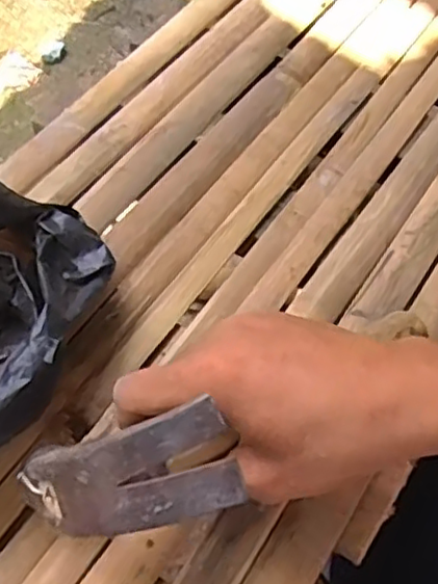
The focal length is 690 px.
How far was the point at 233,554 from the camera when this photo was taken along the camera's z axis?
0.34 m

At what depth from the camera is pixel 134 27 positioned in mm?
1287

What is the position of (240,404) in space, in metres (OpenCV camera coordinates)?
(0.009, 0.045, 0.282)

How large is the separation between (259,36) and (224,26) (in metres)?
0.03

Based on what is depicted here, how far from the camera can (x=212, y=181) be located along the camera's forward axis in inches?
18.85

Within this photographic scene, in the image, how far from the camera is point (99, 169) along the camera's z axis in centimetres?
48.5

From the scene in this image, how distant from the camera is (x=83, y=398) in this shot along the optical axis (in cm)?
38.9

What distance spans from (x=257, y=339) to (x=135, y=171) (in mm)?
222

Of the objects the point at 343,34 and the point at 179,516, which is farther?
the point at 343,34

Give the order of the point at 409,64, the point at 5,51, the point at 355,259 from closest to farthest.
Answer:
the point at 355,259
the point at 409,64
the point at 5,51

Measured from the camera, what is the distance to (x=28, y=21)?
1.31 metres

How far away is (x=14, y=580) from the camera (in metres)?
0.34

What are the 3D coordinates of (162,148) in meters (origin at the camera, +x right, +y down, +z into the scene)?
(-0.040, -0.104, 0.490)

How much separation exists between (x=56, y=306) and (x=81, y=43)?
1.06 meters

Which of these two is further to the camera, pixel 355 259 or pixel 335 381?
pixel 355 259

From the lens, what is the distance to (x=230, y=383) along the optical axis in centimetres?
28.3

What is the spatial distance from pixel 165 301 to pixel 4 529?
15.5cm

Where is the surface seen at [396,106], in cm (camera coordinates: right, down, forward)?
(13.2, -13.9, 51.4)

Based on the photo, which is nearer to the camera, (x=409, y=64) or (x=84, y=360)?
(x=84, y=360)

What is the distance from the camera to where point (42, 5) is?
1329mm

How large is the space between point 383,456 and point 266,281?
166 mm

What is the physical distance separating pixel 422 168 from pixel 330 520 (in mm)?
250

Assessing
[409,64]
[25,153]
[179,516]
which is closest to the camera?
[179,516]
